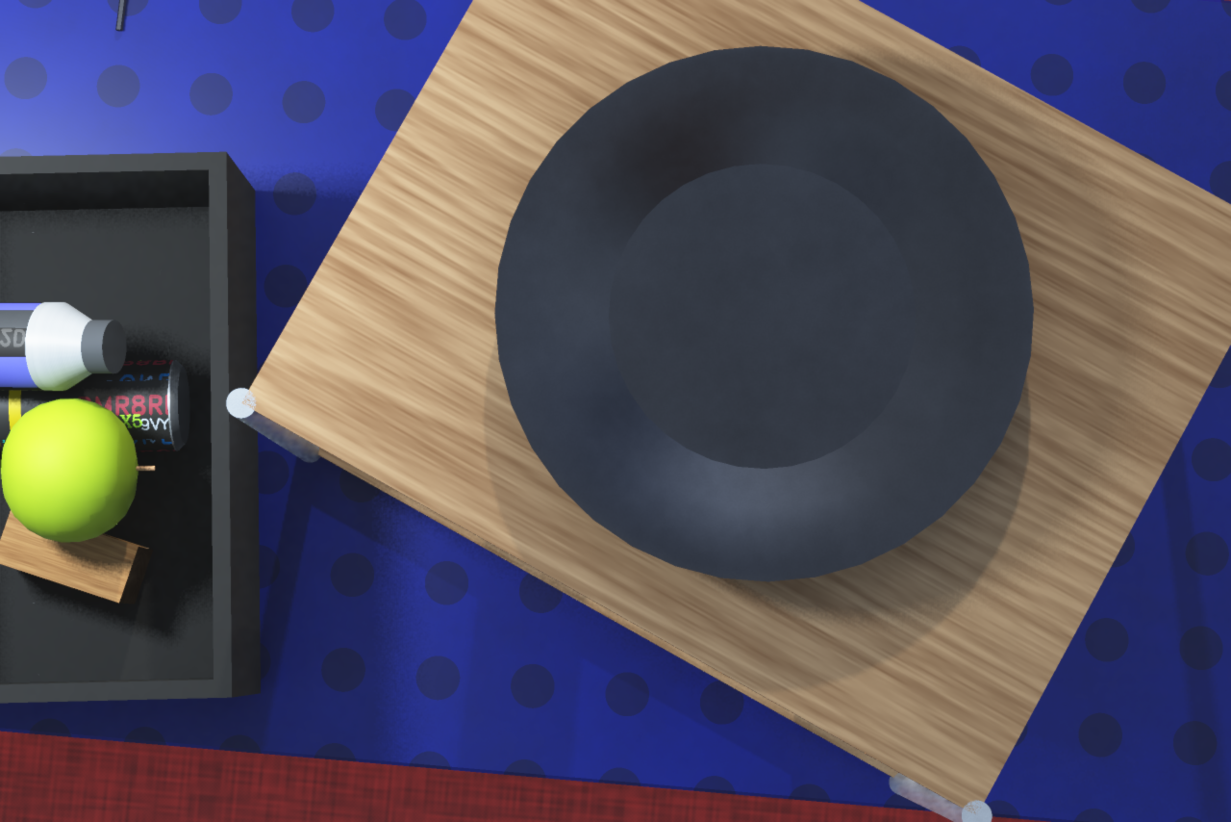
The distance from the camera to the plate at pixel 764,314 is 1.2m.
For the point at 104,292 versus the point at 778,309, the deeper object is the point at 104,292.
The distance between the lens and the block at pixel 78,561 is 1.5m.
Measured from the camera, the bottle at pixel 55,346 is 1.4m away.
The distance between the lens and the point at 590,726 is 1.5m.
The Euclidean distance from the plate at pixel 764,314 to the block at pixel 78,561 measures 0.5m.
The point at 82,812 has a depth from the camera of 2.1m.
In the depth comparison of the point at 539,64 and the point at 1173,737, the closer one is the point at 539,64.
